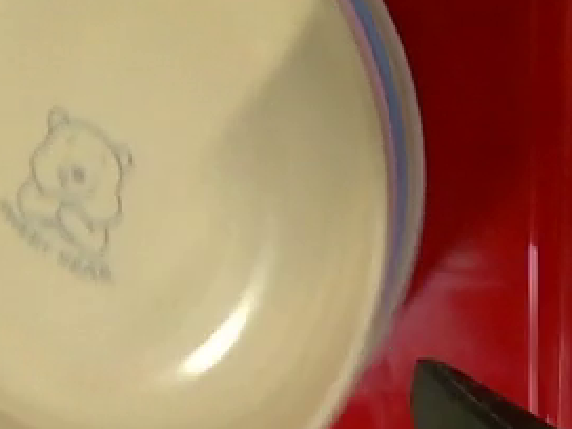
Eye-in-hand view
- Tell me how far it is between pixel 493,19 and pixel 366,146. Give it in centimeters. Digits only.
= 8.5
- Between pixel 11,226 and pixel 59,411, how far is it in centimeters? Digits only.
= 5.9
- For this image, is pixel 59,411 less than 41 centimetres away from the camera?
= yes
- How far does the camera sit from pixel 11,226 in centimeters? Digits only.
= 24.1
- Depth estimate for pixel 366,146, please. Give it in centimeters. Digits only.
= 19.6
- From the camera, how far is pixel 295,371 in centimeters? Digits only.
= 21.5
